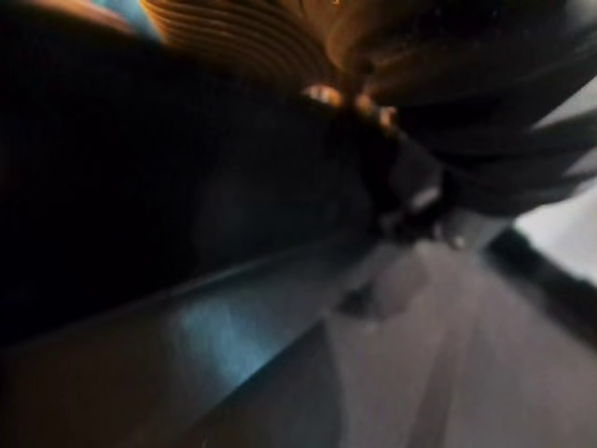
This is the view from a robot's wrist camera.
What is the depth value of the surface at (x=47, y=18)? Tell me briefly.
33mm from the camera.

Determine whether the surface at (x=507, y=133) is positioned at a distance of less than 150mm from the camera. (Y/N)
Y.

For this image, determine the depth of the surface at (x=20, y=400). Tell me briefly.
35mm, roughly.

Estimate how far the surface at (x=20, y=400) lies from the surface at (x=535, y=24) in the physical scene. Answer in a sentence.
That's roughly 114mm.

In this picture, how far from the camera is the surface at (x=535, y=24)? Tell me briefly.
Approximately 62mm.

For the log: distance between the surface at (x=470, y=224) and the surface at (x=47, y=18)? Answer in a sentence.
I get 86mm.

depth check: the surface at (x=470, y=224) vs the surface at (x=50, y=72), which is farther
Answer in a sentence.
The more distant is the surface at (x=470, y=224).

